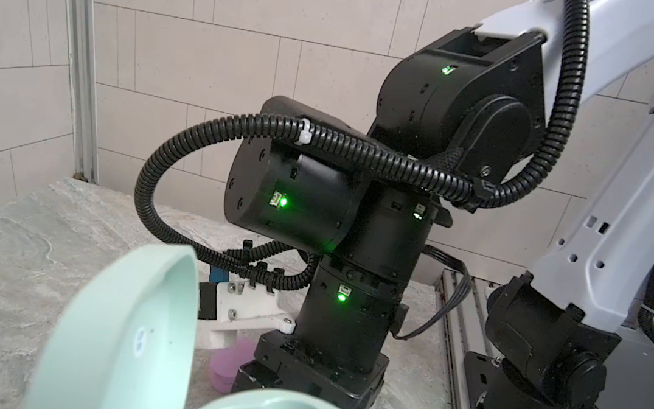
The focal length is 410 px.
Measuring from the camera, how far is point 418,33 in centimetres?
62.2

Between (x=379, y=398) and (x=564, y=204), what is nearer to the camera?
(x=379, y=398)

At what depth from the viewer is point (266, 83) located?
0.687 metres

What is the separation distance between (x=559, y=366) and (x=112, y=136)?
0.792m

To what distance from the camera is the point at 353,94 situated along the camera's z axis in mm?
667

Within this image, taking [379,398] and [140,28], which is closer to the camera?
[379,398]

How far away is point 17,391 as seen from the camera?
332 mm

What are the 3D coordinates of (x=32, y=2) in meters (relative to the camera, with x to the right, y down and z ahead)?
(-0.478, -0.308, 0.613)

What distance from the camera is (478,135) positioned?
0.218m

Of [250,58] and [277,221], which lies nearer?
[277,221]

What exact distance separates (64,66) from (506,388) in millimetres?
822

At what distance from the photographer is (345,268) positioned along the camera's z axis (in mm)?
250

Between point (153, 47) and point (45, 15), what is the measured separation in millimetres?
178

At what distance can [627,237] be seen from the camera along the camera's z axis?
0.344 m

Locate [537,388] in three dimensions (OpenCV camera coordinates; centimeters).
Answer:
(17.6, 14.7, 37.1)

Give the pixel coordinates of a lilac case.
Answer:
[229, 369]

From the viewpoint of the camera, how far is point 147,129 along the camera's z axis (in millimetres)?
757

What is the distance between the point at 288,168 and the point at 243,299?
11.6 centimetres
